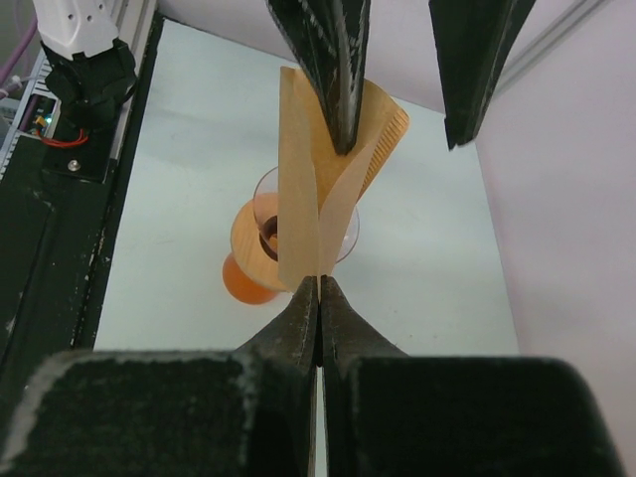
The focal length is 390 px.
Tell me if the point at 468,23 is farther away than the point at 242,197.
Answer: No
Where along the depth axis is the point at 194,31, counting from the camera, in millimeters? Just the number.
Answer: 698
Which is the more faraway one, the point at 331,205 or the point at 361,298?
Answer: point at 361,298
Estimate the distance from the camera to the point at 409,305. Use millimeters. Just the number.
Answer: 662
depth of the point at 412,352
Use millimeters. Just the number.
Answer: 628
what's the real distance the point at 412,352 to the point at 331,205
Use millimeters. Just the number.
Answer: 543
